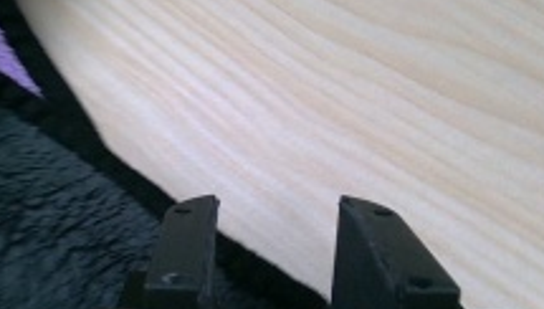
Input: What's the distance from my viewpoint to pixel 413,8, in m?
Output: 0.197
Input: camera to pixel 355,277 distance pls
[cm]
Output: 9.1
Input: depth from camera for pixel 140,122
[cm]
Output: 15.9
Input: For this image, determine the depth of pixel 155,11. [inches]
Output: 7.2
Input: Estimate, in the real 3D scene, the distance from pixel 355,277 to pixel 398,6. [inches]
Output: 5.1
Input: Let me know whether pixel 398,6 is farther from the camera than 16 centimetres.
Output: yes
